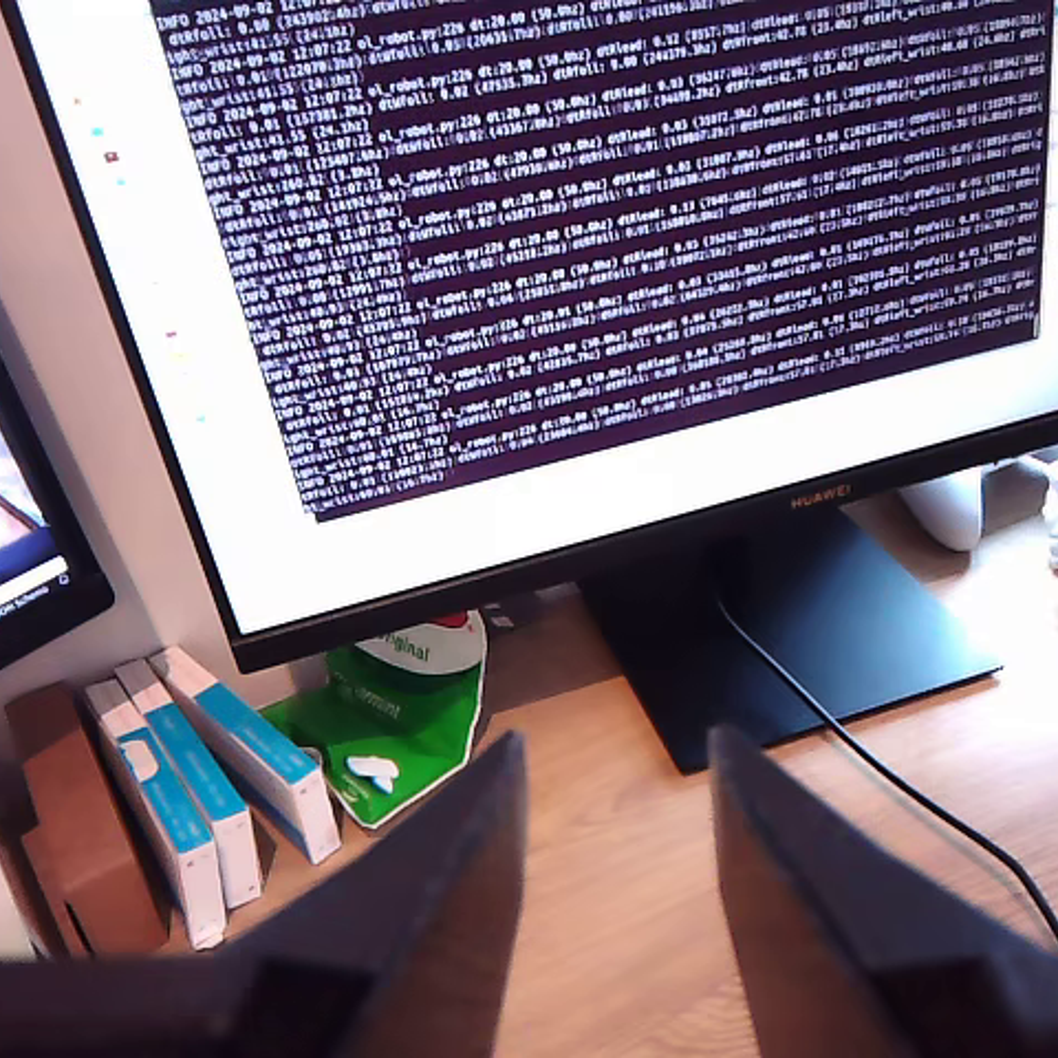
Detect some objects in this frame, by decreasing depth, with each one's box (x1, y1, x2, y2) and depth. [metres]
1. green plastic bag: [264, 611, 487, 829]; 0.552 m
2. white box: [150, 648, 342, 864]; 0.465 m
3. white box: [117, 659, 262, 910]; 0.450 m
4. brown cardboard box: [7, 685, 168, 954]; 0.431 m
5. white box: [84, 679, 227, 948]; 0.430 m

